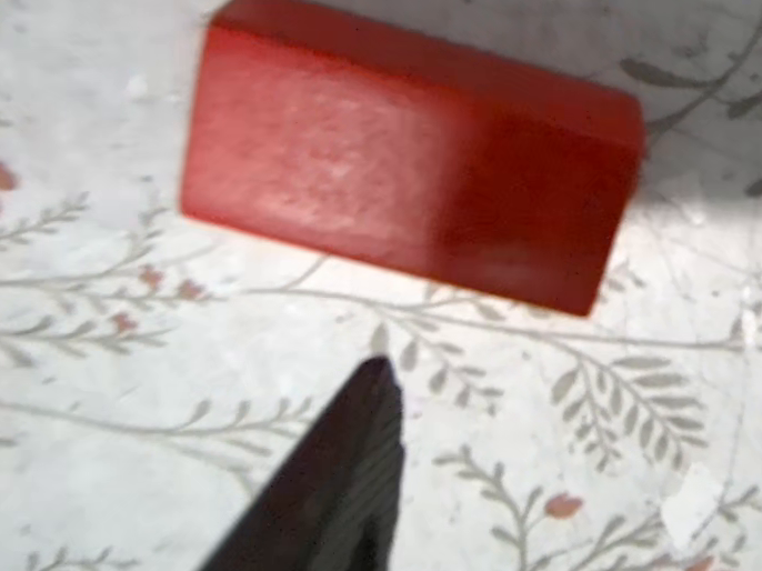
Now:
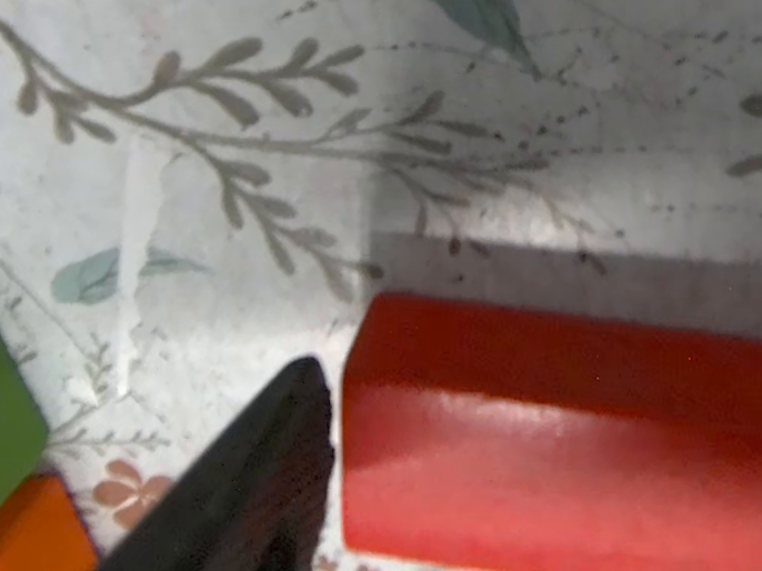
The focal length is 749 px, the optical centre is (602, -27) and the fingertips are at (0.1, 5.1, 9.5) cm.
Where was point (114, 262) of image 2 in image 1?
out of view
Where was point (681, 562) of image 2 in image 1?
[493, 257]
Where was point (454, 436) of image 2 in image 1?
[301, 108]
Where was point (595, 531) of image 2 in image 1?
[419, 218]
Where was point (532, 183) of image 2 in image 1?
out of view
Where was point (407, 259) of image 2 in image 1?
out of view
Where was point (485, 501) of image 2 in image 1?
[320, 177]
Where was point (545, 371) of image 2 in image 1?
[398, 61]
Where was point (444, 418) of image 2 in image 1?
[294, 90]
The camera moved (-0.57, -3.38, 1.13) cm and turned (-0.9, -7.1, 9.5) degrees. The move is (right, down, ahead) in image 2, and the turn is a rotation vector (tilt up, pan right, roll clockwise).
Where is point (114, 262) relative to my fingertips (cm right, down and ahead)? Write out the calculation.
In image 1: out of view, so can't triangulate
Estimated depth ≈ 10.7 cm
Right of the camera ≈ -7.0 cm
Down from the camera ≈ 3.9 cm
Offset = (right, down, depth) - fingertips = (-7.0, 3.9, 10.7) - (0.1, 5.1, 9.5) = (-7.1, -1.2, 1.2) cm
Would the fingertips close on that exact spot? no
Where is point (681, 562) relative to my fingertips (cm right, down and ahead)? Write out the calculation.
In image 1: (493, 257)
Lens distortion: small
Corrected for the turn = (493, 257) rotated by (0.9, 7.1, -9.5) degrees = (633, 248)
Shift in y = 248 - 562 = -314 px
Pixels from centre = 248 - (-27) = 275 px
Depth = (focal length × move down - pixels from centre × move ahead) / shift = (749 × (-3.38) - 275 × 1.13) / (-314) = (-2531.62 - 310.75) / (-314) = -2842.37 / (-314) = 9.1 cm
Right of the camera ≈ 1.0 cm
Down from the camera ≈ 6.6 cm
Offset = (right, down, depth) - fingertips = (1.0, 6.6, 9.1) - (0.1, 5.1, 9.5) = (0.9, 1.5, -0.4) cm
Would the fingertips close on that exact spot? maybe
